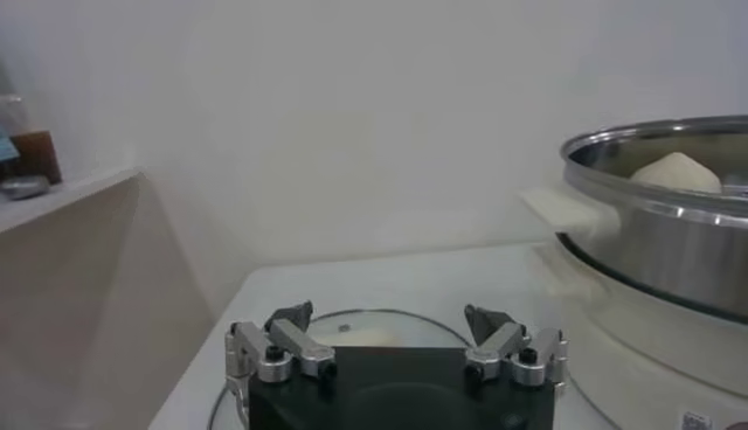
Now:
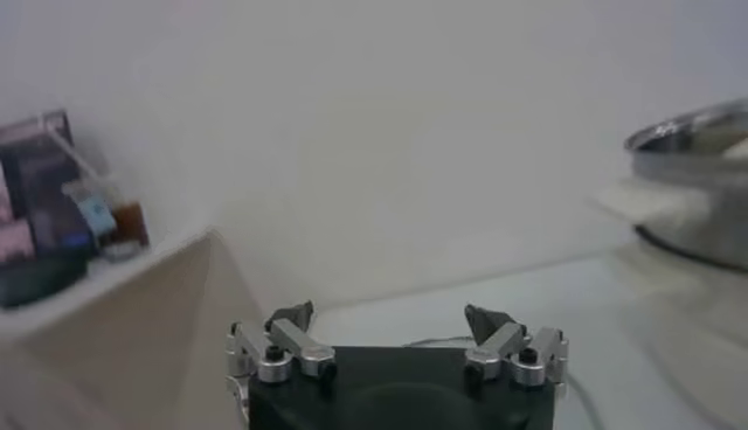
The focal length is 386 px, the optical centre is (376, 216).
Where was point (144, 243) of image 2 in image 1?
[54, 179]
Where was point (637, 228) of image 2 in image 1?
[560, 234]
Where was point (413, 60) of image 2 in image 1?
[374, 20]
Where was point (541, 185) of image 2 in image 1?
[483, 168]
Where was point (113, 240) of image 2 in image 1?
[15, 173]
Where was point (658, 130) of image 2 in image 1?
[592, 138]
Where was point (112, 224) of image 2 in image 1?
[14, 156]
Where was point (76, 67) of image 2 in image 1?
out of view
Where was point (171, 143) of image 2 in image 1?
[93, 68]
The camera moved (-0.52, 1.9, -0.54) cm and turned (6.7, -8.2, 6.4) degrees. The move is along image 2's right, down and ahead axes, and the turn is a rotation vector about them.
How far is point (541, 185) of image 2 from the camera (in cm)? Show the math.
Match in image 1: (483, 168)
Lens distortion: small
Corrected for the turn = (483, 168) rotated by (-6.7, 8.2, -6.4) degrees = (540, 197)
Parallax in y = 197 − 185 = 12 px
Pixels from centre = 197 − 216 = -19 px
Depth = (focal length × move down − pixels from centre × move ahead) ÷ parallax = (386 × 1.9 − (-19) × (-0.54)) ÷ 12 = (733.4 − 10.26) ÷ 12 = 723.14 ÷ 12 = 60.3 cm
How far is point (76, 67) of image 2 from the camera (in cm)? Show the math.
Match in image 1: out of view, so can't triangulate
Depth by eye ≈ 65.3 cm
